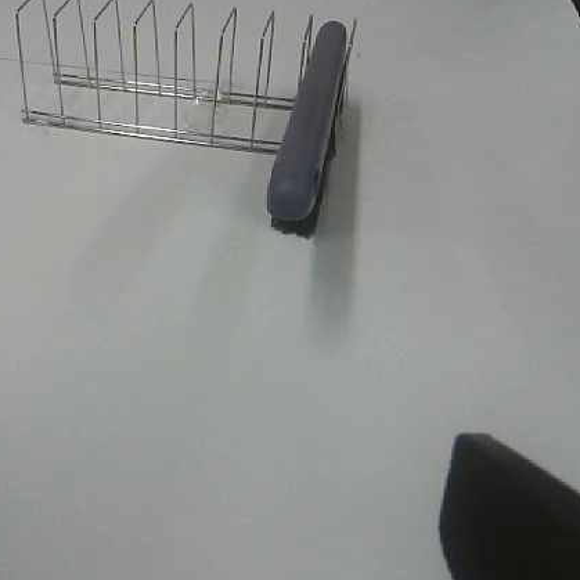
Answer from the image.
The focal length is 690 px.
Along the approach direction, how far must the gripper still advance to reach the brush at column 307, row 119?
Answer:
~375 millimetres
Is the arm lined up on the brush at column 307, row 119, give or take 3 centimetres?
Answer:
no
